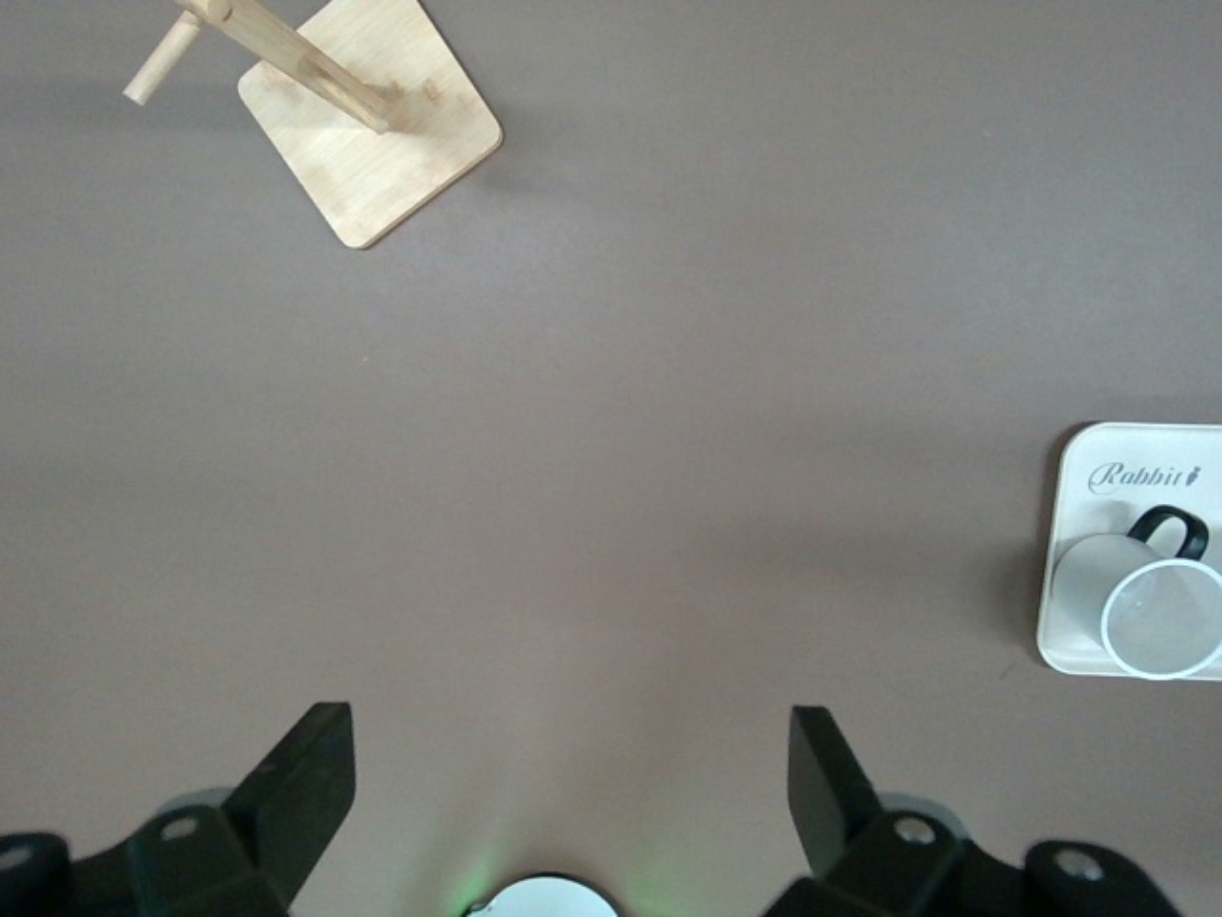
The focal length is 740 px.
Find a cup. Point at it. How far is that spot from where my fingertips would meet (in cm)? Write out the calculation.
Where the fingertips would meet: at (570, 746), depth ≈ 16.4 cm
Cup: at (1148, 606), depth ≈ 62.2 cm
Forward = object depth - fingertip depth = 62.2 - 16.4 = 45.8 cm
Right of the fingertips ≈ 46.1 cm
Down from the fingertips ≈ 5.6 cm
Distance = √(forward² + right² + down²) = √(45.8² + 46.1² + 5.6²) = 65.2 cm
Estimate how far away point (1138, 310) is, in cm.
58.6
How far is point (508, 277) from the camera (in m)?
0.61
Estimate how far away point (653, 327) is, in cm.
61.3
